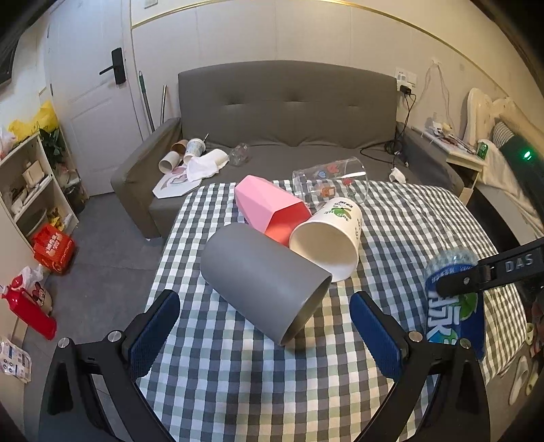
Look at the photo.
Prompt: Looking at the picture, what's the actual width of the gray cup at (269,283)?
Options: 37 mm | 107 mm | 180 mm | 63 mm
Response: 63 mm

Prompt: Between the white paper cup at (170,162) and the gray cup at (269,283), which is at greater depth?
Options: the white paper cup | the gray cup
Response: the white paper cup

